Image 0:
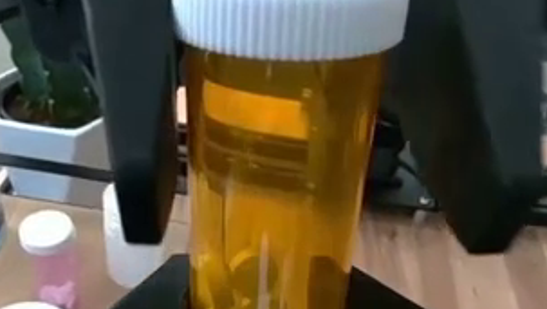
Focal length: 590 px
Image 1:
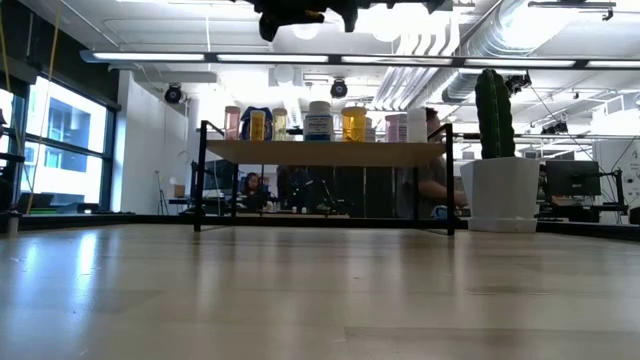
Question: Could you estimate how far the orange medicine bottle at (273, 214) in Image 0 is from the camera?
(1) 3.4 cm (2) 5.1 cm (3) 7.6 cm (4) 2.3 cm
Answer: (3) 7.6 cm

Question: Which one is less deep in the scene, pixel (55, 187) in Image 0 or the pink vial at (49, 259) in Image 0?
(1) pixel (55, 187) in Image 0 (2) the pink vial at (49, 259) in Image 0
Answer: (2) the pink vial at (49, 259) in Image 0

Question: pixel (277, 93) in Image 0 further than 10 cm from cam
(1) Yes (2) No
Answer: (2) No

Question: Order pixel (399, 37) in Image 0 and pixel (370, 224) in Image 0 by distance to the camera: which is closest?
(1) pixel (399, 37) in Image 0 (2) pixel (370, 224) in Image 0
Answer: (1) pixel (399, 37) in Image 0

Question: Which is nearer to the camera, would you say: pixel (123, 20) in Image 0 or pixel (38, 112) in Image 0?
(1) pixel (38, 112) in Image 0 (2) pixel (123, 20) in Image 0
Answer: (2) pixel (123, 20) in Image 0

